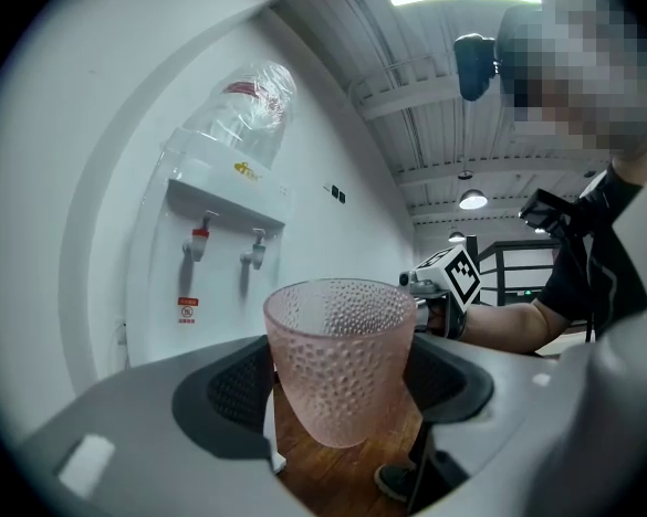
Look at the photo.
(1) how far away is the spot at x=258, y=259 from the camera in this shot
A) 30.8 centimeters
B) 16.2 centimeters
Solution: A) 30.8 centimeters
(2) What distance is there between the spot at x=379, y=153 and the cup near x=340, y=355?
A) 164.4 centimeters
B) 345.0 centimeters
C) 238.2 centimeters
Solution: B) 345.0 centimeters
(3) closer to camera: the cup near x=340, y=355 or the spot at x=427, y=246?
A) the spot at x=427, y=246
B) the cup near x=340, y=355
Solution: B) the cup near x=340, y=355
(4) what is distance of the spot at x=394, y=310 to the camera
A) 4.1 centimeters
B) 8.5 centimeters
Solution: B) 8.5 centimeters
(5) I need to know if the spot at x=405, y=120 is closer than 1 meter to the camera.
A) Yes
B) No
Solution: B) No
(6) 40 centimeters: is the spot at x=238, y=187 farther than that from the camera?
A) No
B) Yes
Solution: A) No
